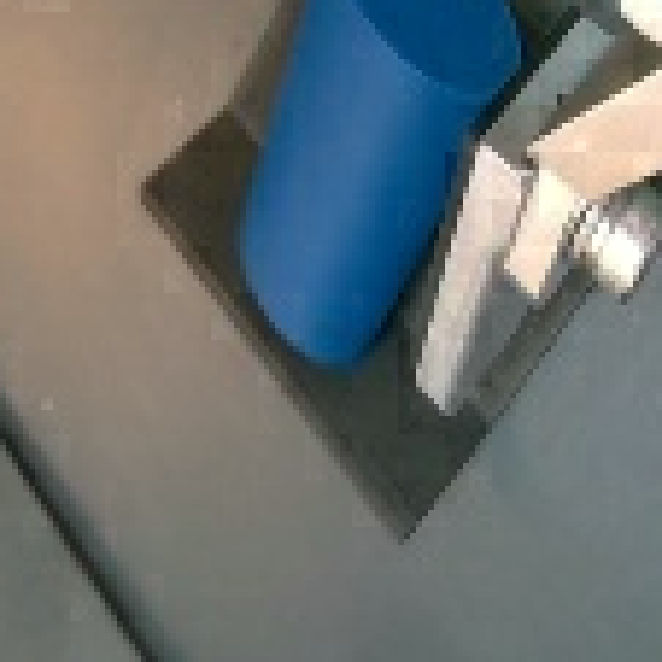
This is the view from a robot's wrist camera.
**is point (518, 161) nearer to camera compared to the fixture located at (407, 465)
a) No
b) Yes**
b)

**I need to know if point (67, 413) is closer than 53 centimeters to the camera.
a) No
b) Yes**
b)

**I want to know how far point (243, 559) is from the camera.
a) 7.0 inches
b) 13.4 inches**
b)

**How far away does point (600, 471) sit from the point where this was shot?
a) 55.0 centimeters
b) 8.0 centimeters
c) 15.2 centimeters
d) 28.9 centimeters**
d)

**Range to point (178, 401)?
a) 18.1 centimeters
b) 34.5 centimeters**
b)

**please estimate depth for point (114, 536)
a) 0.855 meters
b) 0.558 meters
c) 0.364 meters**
c)

